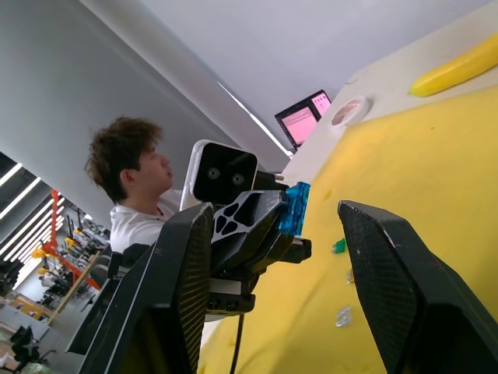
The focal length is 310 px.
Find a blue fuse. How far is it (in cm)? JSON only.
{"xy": [296, 209], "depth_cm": 11.6}
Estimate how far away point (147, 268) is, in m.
0.065
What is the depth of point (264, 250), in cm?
13.7
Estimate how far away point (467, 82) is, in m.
0.461
